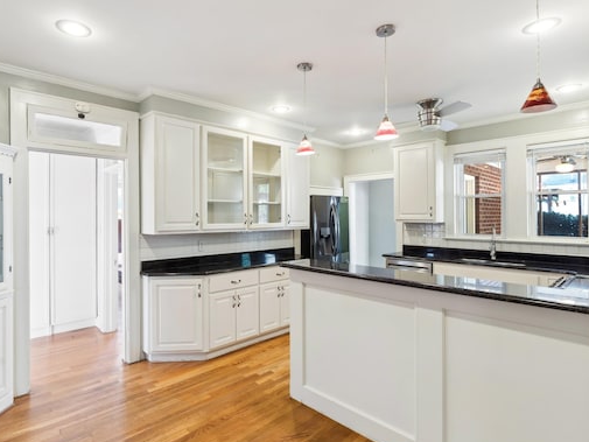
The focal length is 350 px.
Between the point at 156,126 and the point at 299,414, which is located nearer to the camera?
the point at 299,414

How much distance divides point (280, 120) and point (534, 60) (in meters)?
2.57

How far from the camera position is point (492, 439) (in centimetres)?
184

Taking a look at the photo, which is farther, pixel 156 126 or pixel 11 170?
pixel 156 126

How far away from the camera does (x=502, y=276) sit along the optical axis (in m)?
4.04

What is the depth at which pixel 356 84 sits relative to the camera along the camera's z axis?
3.35m

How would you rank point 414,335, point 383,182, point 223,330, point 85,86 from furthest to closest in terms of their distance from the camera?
1. point 383,182
2. point 223,330
3. point 85,86
4. point 414,335

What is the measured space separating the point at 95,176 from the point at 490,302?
4.53 m

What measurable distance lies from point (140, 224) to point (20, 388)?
1679 millimetres

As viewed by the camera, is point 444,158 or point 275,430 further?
point 444,158

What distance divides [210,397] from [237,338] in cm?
100

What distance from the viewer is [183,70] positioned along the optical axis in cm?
289

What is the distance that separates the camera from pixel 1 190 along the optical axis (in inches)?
98.1

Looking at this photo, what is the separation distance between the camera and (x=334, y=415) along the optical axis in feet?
8.26

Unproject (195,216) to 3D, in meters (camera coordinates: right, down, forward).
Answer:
(-1.05, -0.05, 3.62)

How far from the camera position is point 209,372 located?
3.28 meters

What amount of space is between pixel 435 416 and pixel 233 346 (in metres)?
2.35

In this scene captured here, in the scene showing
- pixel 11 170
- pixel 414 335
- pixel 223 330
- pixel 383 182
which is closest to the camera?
pixel 414 335

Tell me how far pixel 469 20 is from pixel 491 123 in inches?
106

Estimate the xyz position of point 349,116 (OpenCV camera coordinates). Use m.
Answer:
(0.65, -1.29, 4.37)

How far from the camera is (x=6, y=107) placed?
2.63 m

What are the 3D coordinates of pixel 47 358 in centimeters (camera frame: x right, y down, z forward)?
(-257, 143, 343)

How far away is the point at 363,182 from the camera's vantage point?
20.7 ft
